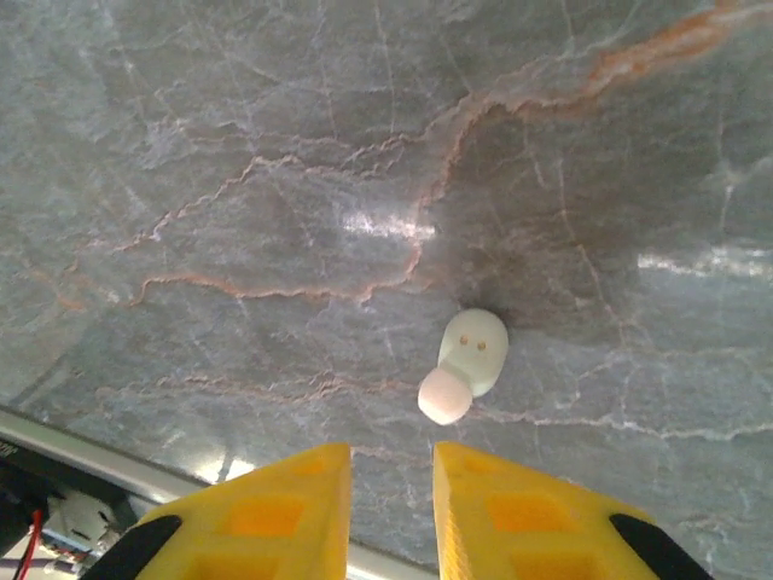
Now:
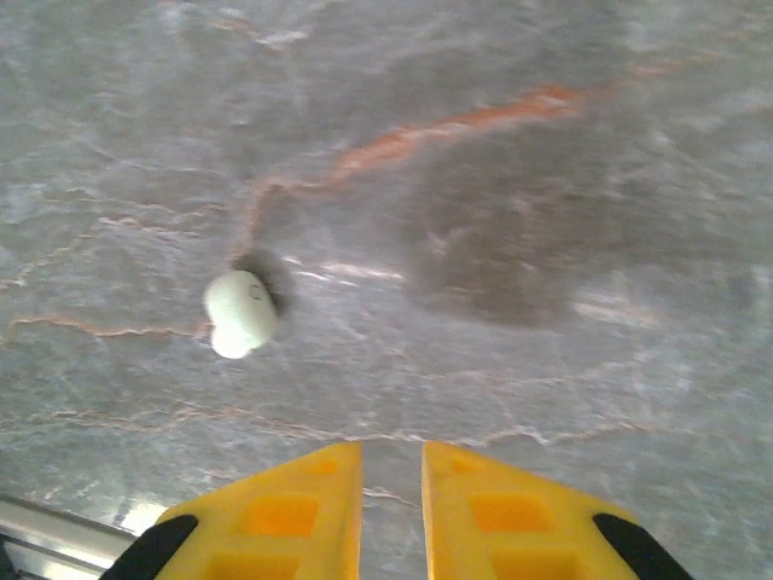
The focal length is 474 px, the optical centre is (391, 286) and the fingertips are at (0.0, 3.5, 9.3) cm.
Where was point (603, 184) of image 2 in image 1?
out of view
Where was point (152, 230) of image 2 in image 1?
[318, 170]
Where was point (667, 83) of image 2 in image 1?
out of view
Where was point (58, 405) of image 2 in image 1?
[189, 370]
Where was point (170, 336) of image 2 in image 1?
[327, 299]
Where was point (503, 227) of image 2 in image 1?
out of view
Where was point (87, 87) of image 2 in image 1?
out of view
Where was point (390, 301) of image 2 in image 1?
[637, 257]
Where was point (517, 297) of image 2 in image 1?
out of view
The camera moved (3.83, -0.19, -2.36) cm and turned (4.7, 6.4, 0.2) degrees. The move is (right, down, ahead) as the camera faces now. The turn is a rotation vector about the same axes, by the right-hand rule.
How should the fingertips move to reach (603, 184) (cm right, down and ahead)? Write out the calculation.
Same point in image 1: out of view, so can't triangulate
Estimated depth ~ 9.7 cm
Right of the camera = (x - centre x) * depth / focal length = (603 - 391) * 9.7 / 474 = 4.3 cm
Down from the camera = (y - centre y) * depth / focal length = (184 - 286) * 9.7 / 474 = -2.1 cm
Offset = (right, down, depth) - fingertips = (4.3, -2.1, 9.7) - (0.0, 3.5, 9.3) = (4.3, -5.6, 0.4) cm
Between the fingers? no
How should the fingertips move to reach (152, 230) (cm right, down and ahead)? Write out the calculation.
Same point in image 1: (318, 170)
Lens distortion: small
Corrected for the turn = (318, 170) rotated by (-4.7, -6.4, -0.2) degrees = (264, 209)
Shift in x = 264 - 152 = 112 px
Pixels from centre = 264 - 391 = -127 px
Depth = (focal length * move right - pixels from centre * move ahead) / shift = (474 * 3.83 - (-127) * (-2.36)) / 112 = (1815.42 - 299.72) / 112 = 1515.7 / 112 = 13.5 cm
Right of the camera = (x - centre x) * depth / focal length = (152 - 391) * 13.5 / 474 = -6.8 cm
Down from the camera = (y - centre y) * depth / focal length = (230 - 286) * 13.5 / 474 = -1.6 cm
Offset = (right, down, depth) - fingertips = (-6.8, -1.6, 13.5) - (0.0, 3.5, 9.3) = (-6.8, -5.1, 4.2) cm
Between the fingers? no
